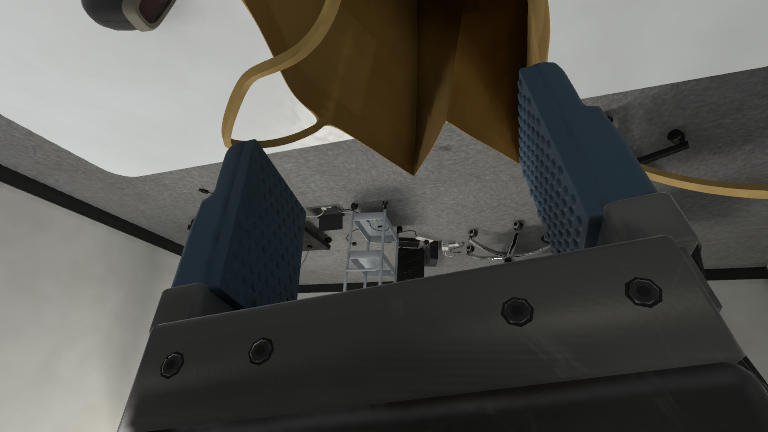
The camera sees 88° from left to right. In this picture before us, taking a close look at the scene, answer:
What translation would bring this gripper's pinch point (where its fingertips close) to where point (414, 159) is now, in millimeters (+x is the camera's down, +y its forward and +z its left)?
(-13, 110, -15)

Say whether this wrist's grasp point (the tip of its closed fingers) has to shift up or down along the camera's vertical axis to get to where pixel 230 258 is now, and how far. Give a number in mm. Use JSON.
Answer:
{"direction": "down", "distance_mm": 31}

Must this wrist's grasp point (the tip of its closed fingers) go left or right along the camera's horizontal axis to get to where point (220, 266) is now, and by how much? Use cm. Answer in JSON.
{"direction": "left", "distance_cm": 4.2}

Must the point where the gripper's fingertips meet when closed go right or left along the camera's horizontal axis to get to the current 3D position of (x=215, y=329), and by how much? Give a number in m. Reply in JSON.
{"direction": "left", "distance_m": 0.035}

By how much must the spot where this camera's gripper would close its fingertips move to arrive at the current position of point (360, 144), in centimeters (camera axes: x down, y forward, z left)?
(-32.4, 179.4, 11.7)

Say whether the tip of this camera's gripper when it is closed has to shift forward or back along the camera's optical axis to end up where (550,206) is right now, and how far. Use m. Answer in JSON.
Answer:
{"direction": "back", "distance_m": 0.026}

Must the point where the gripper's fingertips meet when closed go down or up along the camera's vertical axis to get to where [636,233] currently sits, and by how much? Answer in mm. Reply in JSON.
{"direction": "down", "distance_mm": 24}

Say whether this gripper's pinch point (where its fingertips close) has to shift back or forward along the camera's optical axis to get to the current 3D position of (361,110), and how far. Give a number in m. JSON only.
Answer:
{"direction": "forward", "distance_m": 0.086}

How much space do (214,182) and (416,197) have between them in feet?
3.961

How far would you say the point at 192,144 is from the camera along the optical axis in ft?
2.106

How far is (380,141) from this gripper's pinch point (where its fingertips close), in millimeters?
94

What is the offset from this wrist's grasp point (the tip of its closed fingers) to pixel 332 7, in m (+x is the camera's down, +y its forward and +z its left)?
(-0.032, -0.028, 0.017)

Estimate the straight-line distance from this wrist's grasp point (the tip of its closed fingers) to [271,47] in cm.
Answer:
7.2

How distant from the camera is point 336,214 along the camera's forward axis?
2668 millimetres

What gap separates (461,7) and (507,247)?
274.9 cm

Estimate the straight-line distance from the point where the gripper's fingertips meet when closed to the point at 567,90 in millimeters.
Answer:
53

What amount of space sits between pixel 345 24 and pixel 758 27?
43.2cm

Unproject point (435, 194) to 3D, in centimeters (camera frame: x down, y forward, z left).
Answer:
(-12.6, 234.2, -30.2)

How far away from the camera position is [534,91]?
0.100 m

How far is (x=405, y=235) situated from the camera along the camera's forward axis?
9.707 ft
